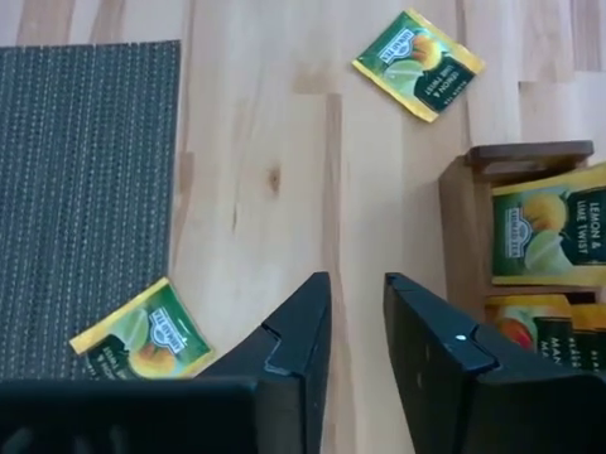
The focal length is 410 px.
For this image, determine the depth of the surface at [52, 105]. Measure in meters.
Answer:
0.327 meters.
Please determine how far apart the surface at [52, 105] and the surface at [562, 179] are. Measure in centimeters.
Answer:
36.6 centimeters.
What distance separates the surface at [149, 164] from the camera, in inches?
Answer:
12.2 inches.
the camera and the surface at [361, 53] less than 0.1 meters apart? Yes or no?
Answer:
No.
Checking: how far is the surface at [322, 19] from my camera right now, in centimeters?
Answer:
32.1 centimeters.
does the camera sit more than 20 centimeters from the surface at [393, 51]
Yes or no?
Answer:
Yes.
